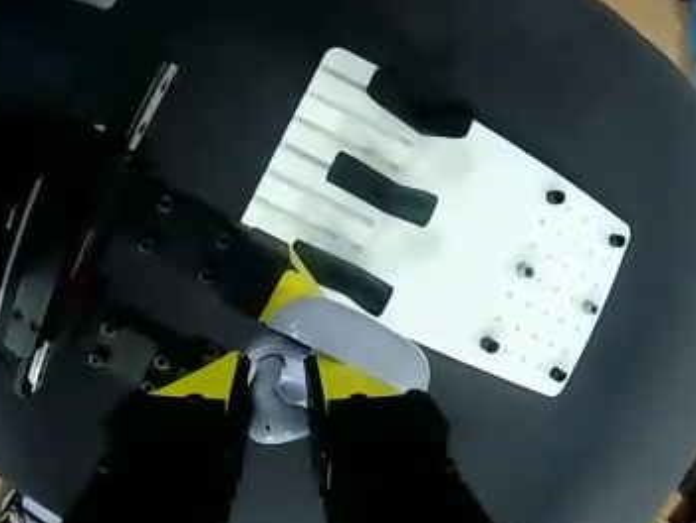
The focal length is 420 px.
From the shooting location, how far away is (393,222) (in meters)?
0.279

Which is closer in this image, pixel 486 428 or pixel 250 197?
pixel 250 197

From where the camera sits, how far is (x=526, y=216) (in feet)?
0.961

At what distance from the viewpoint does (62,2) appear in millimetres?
226

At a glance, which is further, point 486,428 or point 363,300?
point 486,428

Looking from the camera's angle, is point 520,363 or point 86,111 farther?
point 520,363

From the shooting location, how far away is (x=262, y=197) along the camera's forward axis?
0.867 feet

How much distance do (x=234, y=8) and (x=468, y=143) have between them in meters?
0.193

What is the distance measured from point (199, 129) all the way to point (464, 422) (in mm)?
300

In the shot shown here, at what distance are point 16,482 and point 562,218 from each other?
54.8cm

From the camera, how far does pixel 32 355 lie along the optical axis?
113 mm

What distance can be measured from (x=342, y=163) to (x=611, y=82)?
0.877 ft

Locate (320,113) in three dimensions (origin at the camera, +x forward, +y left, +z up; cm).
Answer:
(26.1, 1.7, 9.6)

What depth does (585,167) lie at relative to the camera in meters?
0.301

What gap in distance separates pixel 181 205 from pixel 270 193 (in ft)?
0.508

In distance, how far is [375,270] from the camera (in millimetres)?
282

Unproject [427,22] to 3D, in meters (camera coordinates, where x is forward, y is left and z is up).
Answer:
(0.270, -0.064, 0.173)

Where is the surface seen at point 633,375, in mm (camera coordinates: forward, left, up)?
(340, -289, -123)

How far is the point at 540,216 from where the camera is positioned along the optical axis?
0.295 metres

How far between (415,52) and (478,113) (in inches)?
2.53

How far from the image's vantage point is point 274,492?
30.3cm
